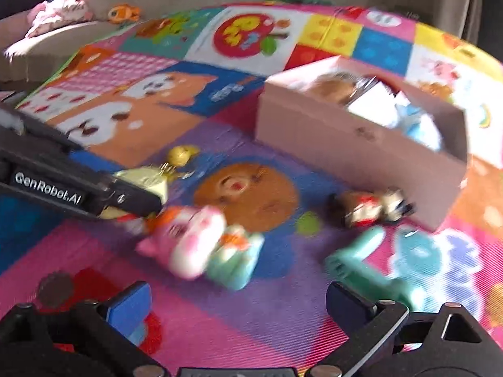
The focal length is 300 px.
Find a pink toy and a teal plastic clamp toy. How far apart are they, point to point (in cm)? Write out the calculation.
Pink toy: at (184, 236), depth ≈ 15.9 cm
Teal plastic clamp toy: at (346, 267), depth ≈ 17.5 cm
Gap across the image ≈ 9.7 cm
Depth gap = 17.5 − 15.9 = 1.6 cm
Distance = √(gap across the image² + depth gap²) = √(9.7² + 1.6²) = 9.8 cm
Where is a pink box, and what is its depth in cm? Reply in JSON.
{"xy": [362, 153], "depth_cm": 23.1}
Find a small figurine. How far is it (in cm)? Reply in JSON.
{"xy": [350, 209], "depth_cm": 20.4}
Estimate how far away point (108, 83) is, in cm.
44.5
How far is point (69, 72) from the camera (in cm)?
53.0
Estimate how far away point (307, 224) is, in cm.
22.2
